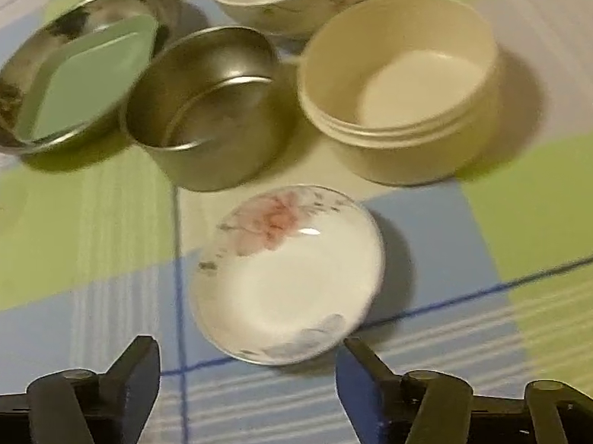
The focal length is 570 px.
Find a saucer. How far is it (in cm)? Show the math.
Pixel: (288, 273)
Endpoints: (240, 359), (335, 190)
Apparent size = √((335 - 240)² + (359 - 190)²) = 194 px
Physical size ≈ 10.3 cm
Distance = focal length × physical size / apparent size = 570 × 10.3 / 194 = 30.3 cm
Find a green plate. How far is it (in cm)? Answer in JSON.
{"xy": [90, 75], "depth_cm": 51.3}
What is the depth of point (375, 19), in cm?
34.4
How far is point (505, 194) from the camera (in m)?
0.285
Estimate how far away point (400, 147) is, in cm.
28.1
